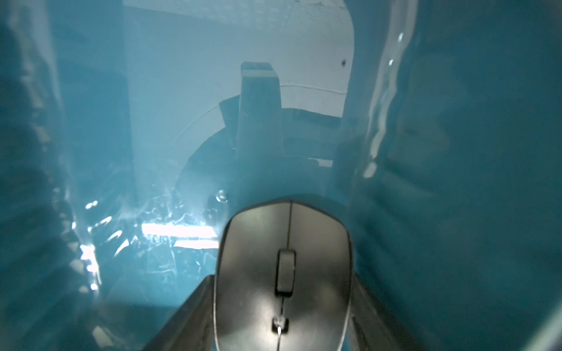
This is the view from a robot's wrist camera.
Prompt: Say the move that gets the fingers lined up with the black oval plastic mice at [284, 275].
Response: 0.2cm to the right, 1.8cm up

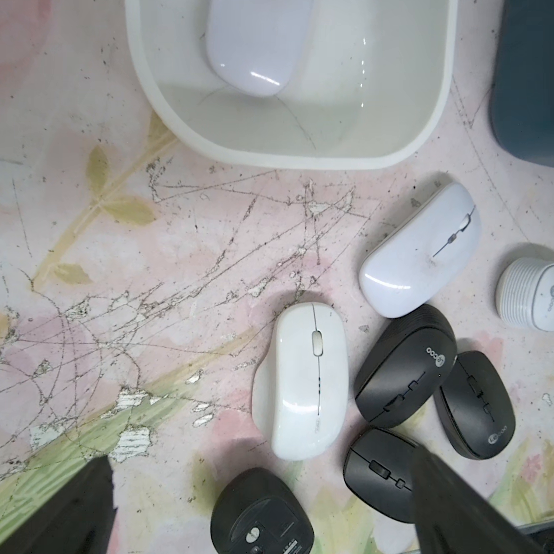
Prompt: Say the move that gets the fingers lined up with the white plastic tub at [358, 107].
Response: 6.6cm to the right, 8.6cm up

